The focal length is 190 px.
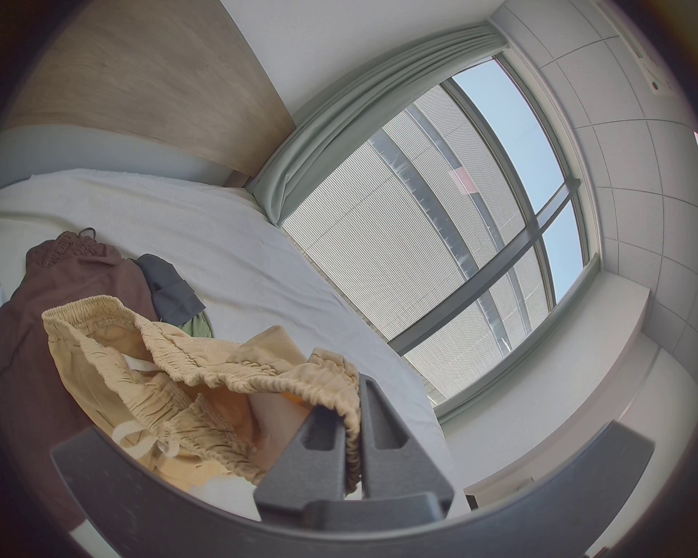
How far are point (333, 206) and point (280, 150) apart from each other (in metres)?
0.460

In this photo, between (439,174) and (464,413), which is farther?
(464,413)

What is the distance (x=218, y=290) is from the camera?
0.396 metres

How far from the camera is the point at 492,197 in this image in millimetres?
1179

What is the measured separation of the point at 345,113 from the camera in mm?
807

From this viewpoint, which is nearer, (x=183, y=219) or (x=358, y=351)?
(x=183, y=219)

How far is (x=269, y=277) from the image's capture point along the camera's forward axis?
637 mm

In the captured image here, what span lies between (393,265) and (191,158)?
127.0 cm

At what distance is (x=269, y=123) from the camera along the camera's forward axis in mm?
685

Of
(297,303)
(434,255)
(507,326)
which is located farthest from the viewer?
(507,326)

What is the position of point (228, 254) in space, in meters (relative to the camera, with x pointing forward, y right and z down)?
(0.514, -0.366, -0.078)

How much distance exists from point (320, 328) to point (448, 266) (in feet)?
3.692

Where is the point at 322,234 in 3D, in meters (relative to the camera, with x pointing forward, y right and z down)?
(1.200, -0.172, -0.294)

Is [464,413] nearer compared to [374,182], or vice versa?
[374,182]

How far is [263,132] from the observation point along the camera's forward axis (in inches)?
27.91

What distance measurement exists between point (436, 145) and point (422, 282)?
993 mm

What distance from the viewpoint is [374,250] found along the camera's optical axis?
1263 millimetres

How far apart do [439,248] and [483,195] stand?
56.1 cm

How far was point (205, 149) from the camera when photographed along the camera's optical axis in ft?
1.704

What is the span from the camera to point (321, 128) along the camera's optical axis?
83.6 centimetres

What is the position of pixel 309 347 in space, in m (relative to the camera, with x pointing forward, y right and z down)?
(0.568, -0.125, 0.214)

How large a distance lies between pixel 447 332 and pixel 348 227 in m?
1.147

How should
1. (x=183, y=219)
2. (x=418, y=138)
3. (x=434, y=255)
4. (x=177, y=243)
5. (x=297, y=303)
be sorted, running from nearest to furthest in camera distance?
1. (x=177, y=243)
2. (x=183, y=219)
3. (x=297, y=303)
4. (x=418, y=138)
5. (x=434, y=255)
